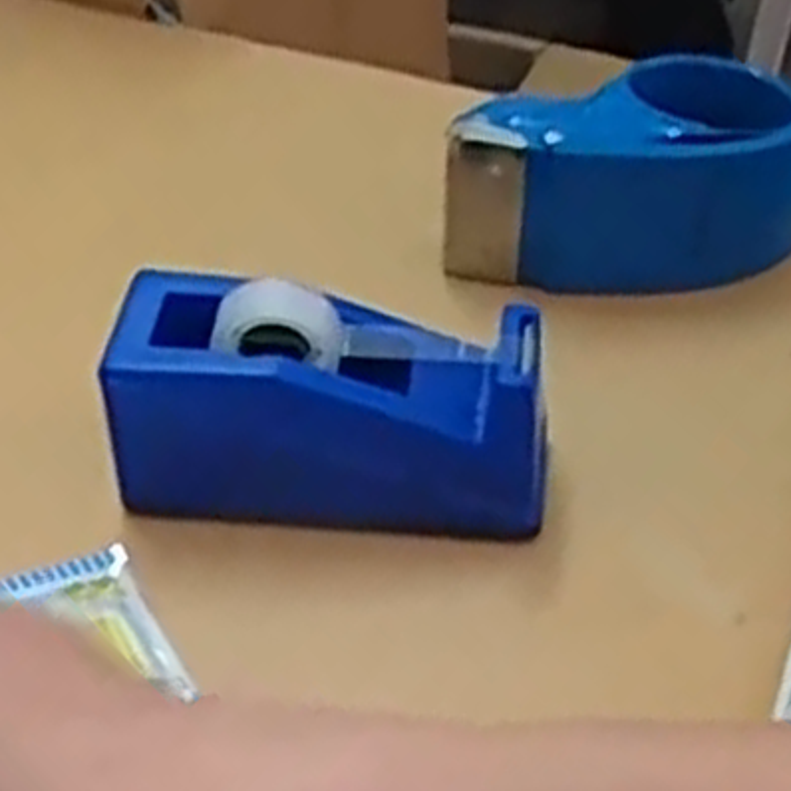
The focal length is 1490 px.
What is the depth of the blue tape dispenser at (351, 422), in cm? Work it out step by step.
Opposite edges: (98, 386), (545, 416)
Actual size ~ 15.7 cm
Apparent size = sqrt((545 - 98)**2 + (416 - 386)**2) = 448 px
Depth = focal length * actual size / apparent size = 1490 * 15.7 / 448 = 52.2 cm
